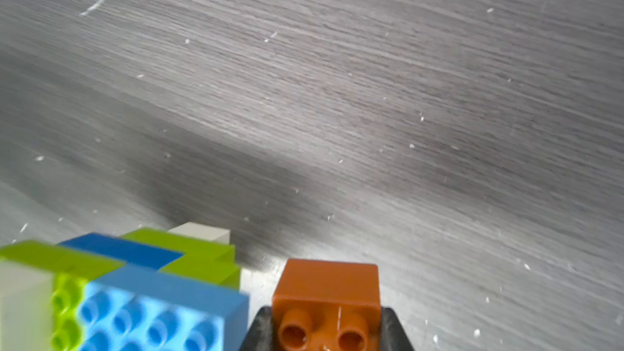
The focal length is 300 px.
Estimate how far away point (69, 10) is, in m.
0.214
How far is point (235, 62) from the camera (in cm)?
18.2
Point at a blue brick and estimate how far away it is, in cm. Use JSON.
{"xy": [166, 325], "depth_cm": 10.8}
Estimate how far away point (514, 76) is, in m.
0.144
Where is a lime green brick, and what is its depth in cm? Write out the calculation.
Position in the image: (223, 253)
Edges: (127, 233), (234, 255)
Span in pixels = sqrt((234 - 127)^2 + (255 - 233)^2) = 109 px
Actual span ≈ 6.2 cm
Depth = focal length * actual span / span in pixels = 300 * 6.2 / 109 = 17.1 cm
